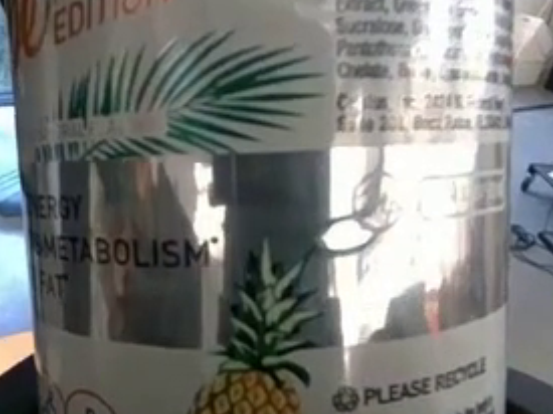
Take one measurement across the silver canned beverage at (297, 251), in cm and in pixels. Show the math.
Physical size ~ 5.3 cm
Edges: (31, 251), (505, 251)
Size in pixels = 505 - 31 = 474 px
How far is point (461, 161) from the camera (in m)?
0.067
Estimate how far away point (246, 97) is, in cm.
6.1
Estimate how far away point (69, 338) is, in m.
0.071
